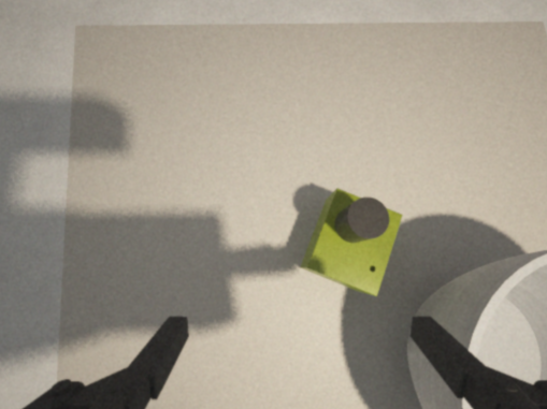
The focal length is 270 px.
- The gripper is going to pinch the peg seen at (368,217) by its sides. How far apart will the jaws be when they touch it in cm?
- 3cm
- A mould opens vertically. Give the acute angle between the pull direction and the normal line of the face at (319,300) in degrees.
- 0°
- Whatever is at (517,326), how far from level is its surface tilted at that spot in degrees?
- 0°
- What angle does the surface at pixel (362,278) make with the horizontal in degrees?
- 0°
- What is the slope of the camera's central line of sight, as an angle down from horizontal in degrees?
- 76°
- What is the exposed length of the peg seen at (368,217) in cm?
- 3cm
